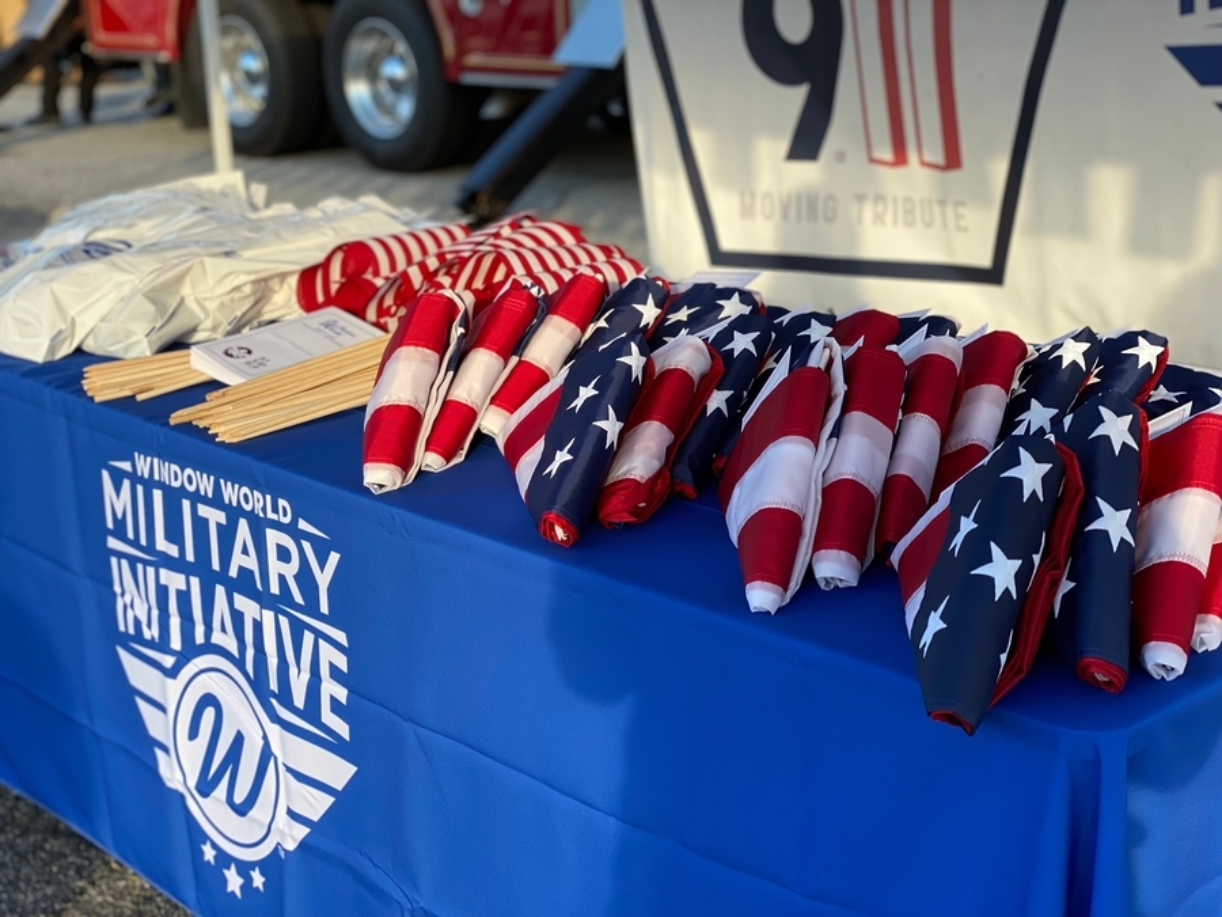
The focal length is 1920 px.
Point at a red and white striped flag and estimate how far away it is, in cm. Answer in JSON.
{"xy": [782, 472], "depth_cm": 178.7}
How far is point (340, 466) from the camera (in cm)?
203.1
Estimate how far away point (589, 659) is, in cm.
181.8
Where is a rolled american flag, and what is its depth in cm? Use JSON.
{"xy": [412, 387], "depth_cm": 202.5}
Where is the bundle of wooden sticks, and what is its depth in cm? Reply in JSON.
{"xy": [289, 394], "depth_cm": 218.5}
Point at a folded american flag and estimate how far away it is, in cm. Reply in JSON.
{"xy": [1101, 541], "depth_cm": 163.7}
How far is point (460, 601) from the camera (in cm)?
190.8
